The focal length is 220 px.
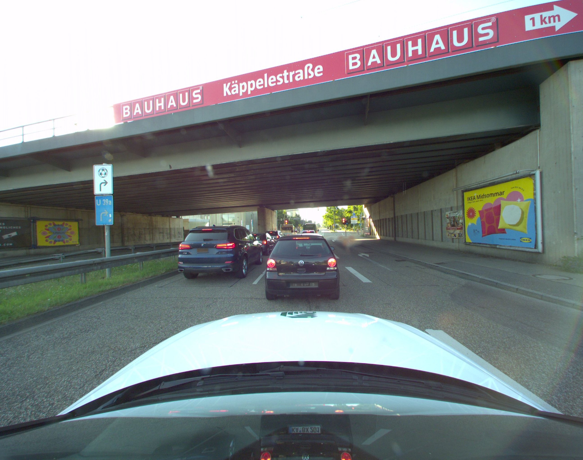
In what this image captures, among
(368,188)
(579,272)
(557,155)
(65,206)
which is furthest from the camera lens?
(65,206)

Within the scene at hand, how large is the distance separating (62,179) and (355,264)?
19155 mm

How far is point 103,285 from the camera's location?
5.72 m

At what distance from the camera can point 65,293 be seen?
4.76 m

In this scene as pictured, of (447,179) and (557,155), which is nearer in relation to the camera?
(557,155)

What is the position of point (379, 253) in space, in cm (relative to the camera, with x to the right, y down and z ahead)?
(527, 157, 1377)

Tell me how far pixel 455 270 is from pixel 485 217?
428 centimetres

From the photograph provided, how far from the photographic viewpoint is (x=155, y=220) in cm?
3629

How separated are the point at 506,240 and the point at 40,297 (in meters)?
14.3

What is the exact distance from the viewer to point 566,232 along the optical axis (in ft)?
21.8

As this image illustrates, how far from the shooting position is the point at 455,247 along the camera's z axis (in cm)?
1207

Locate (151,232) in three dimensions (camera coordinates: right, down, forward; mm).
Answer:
(-23459, 655, 35433)

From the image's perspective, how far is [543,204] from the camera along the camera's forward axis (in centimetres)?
725

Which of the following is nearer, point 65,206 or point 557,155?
point 557,155

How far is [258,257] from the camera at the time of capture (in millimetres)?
9674

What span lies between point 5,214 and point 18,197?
262 cm

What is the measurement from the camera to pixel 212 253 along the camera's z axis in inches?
252

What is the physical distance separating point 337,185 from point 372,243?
22.0ft

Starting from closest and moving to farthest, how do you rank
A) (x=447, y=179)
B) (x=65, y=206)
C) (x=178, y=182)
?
(x=447, y=179) < (x=178, y=182) < (x=65, y=206)

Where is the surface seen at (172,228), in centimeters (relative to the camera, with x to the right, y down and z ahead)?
(-2289, 2, 4043)

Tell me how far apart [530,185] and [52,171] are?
2562 centimetres

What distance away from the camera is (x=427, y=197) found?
14948 millimetres
